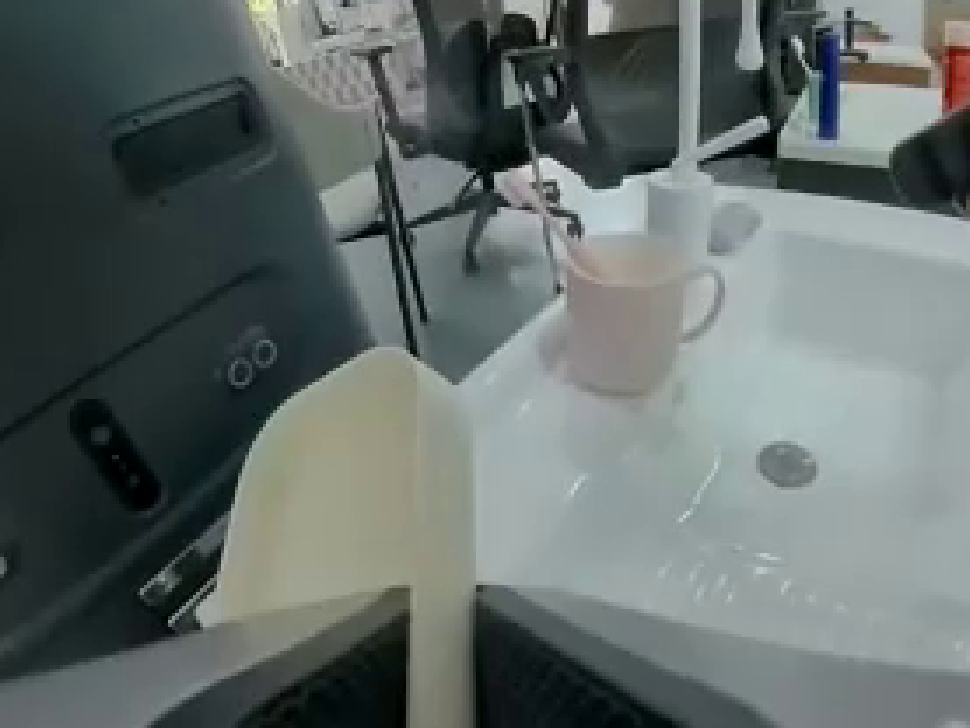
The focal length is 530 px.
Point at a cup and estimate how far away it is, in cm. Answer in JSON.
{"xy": [628, 285], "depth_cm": 32.5}
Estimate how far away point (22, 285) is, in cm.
24.2
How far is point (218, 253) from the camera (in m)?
0.345
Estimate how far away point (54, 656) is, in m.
0.270
